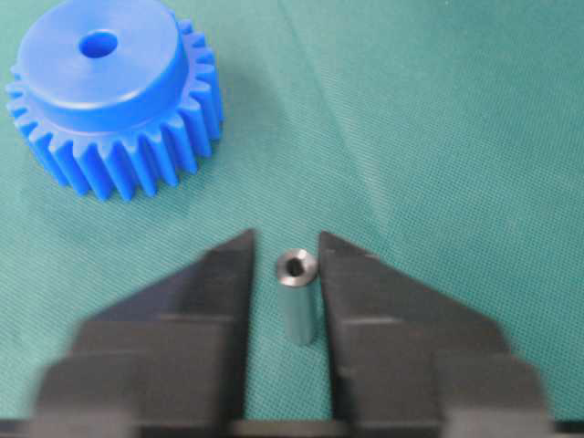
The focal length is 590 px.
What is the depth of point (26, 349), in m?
0.201
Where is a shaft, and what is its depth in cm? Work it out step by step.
Location: (297, 296)
Edges: (277, 297), (313, 297)
Span in the image = 313 − 277 = 36 px
Physical span ≈ 1.0 cm
Depth = focal length × physical span ÷ span in the image = 590 × 1.0 ÷ 36 = 16.4 cm
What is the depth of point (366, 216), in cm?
22.3
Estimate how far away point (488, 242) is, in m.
0.215
